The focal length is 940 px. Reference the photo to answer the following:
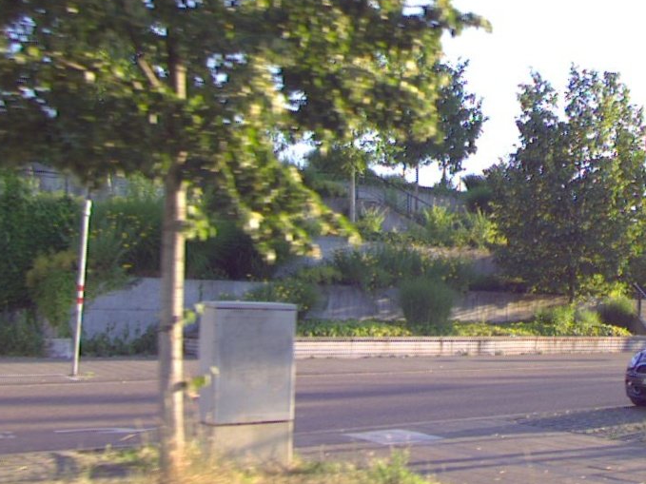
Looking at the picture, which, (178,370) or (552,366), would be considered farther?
(552,366)

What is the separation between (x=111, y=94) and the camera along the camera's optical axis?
5517 millimetres

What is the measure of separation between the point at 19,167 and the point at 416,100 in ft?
8.31

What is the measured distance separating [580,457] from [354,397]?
5232 mm

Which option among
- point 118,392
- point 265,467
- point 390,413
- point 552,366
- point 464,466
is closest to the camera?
point 265,467

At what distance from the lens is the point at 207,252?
22490mm

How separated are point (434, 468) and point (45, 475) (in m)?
3.31

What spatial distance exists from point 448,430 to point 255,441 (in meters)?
3.63

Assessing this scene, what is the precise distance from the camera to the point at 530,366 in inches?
798

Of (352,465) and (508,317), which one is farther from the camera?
(508,317)

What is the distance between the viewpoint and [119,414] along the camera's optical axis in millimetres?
11915

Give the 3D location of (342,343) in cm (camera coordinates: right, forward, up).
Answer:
(49, 2112, -219)

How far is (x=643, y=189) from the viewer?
2586 cm

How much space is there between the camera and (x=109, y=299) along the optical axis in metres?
21.3

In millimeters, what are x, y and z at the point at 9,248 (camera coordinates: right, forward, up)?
(-6769, 21720, -184)

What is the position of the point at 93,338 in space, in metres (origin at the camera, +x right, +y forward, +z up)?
(-4.64, 20.05, -1.95)

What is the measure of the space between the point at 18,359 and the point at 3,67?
13.9m

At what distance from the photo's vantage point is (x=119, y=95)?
549 cm

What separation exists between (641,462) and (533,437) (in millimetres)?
1670

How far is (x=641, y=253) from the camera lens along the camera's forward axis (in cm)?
2693

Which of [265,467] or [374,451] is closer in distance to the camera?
[265,467]

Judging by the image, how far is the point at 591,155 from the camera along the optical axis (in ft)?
89.2

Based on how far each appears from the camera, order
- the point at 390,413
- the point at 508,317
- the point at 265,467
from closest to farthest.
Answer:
the point at 265,467
the point at 390,413
the point at 508,317
